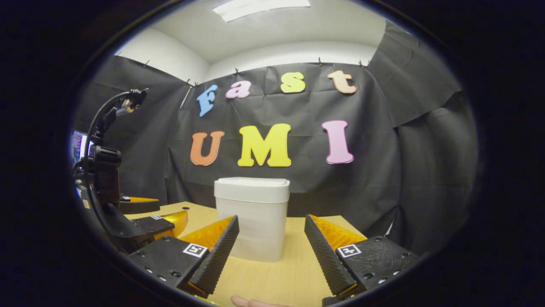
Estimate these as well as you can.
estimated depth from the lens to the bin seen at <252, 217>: 0.300 m.
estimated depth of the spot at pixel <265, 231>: 0.294 m.
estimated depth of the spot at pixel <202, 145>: 0.987 m.
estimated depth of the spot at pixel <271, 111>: 0.937 m.
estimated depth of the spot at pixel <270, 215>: 0.296 m.
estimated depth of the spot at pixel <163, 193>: 0.879 m.
